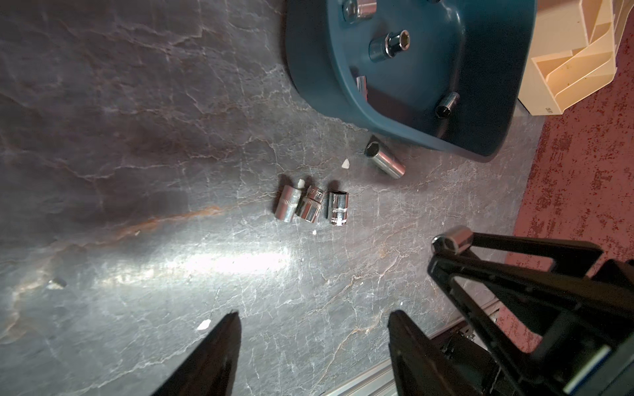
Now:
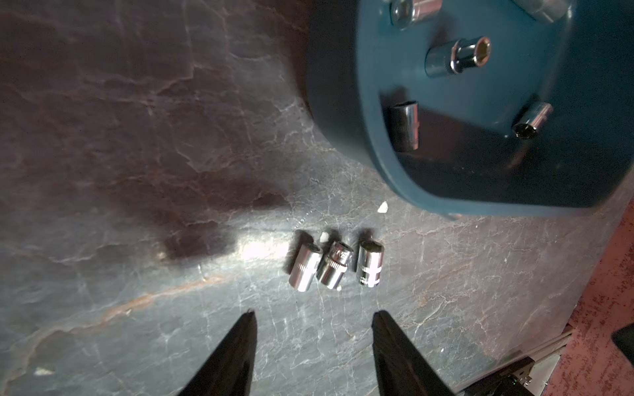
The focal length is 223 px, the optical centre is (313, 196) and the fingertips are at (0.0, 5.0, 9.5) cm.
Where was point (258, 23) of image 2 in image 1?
[249, 4]
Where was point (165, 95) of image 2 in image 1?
[180, 47]
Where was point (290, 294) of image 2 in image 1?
[275, 232]
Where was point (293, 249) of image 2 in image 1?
[277, 191]
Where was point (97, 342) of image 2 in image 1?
[107, 260]
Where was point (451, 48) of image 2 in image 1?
[384, 39]
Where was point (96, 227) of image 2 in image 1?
[117, 149]
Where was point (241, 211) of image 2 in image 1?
[235, 151]
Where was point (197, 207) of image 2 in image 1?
[201, 143]
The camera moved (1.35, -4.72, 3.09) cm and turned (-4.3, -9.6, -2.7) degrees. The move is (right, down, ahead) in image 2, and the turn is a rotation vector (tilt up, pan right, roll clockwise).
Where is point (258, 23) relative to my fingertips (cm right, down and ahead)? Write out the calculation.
In image 1: (249, 4)
Lens distortion: small, but non-square pixels can throw off triangulation
Estimated depth: about 9.8 cm
Right of the camera: about -2.4 cm
Down from the camera: about -7.1 cm
Offset = (right, down, depth) - fingertips = (-2.4, -7.1, 9.8) - (0.0, 5.0, 9.5) = (-2.4, -12.1, 0.3) cm
Between the fingers? no
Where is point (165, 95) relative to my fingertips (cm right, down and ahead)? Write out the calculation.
In image 1: (180, 47)
Lens distortion: small, but non-square pixels can throw off triangulation
Estimated depth: about 9.1 cm
Right of the camera: about -6.1 cm
Down from the camera: about -3.9 cm
Offset = (right, down, depth) - fingertips = (-6.1, -3.9, 9.1) - (0.0, 5.0, 9.5) = (-6.1, -8.9, -0.4) cm
Between the fingers? no
